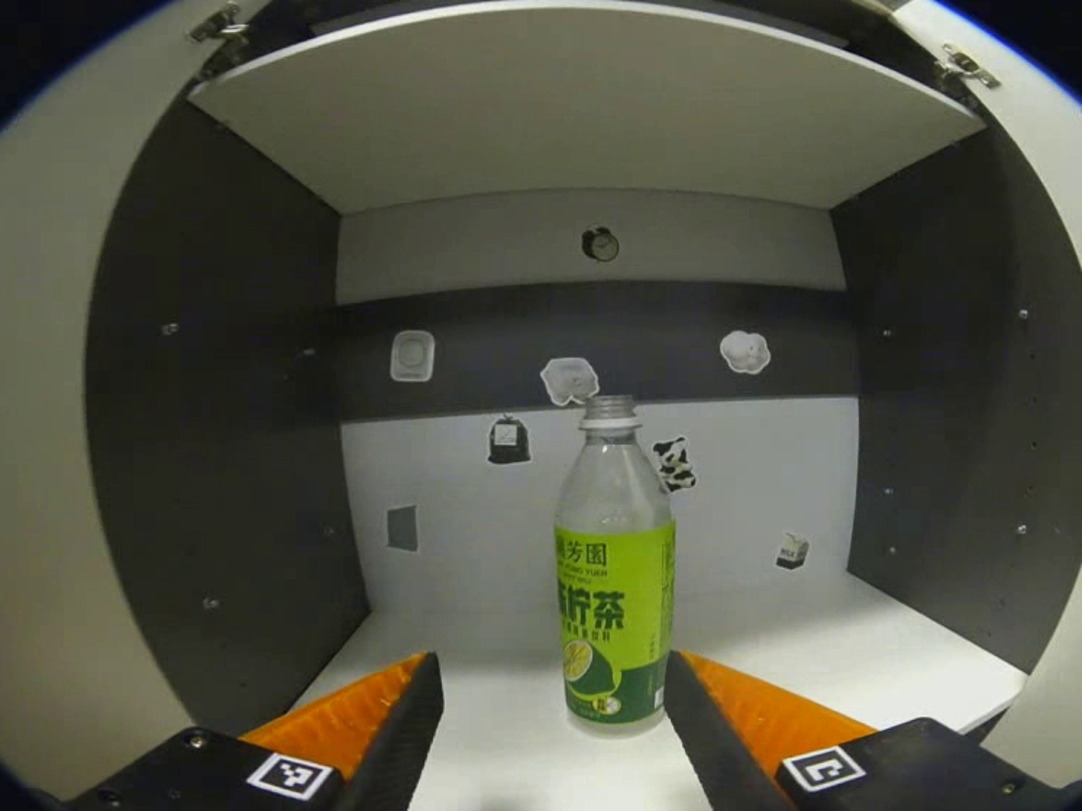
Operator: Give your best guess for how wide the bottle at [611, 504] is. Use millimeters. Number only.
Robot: 57
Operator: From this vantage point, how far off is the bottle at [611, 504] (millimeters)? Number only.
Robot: 208
